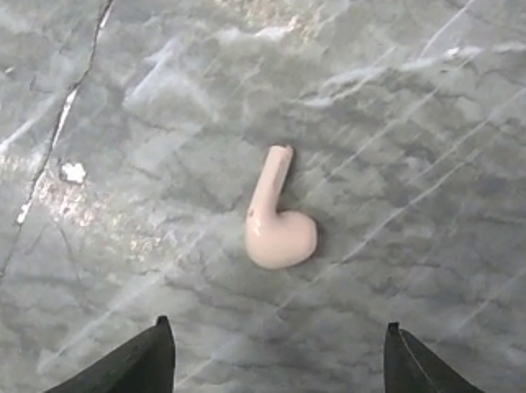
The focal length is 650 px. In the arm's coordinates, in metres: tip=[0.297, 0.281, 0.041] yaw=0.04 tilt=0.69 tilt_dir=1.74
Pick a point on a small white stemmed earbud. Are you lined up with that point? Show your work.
Small white stemmed earbud: pixel (281, 238)
Where the gripper would land, going straight down: (292, 308)
Gap right in the picture ≈ -0.003 m
Gap up in the picture ≈ 0.020 m
Picture right, in the arm's axes = (cos(yaw), sin(yaw)) = (cos(0.04), sin(0.04)) = (0.999, 0.040)
Picture up, in the arm's axes = (-sin(yaw), cos(yaw)) = (-0.040, 0.999)
Move = gap right × picture right + gap up × picture up = -0.003 × (0.999, 0.040) + 0.020 × (-0.040, 0.999) = (-0.004, 0.020) m
Target = tip + move = (0.297, 0.281) + (-0.004, 0.020) = (0.293, 0.301) m
Distance to move = √((-0.004)² + 0.020²) = 0.02040 m
Lined up (within 0.02 m)? 0.02040 ≥ 0.02, so no
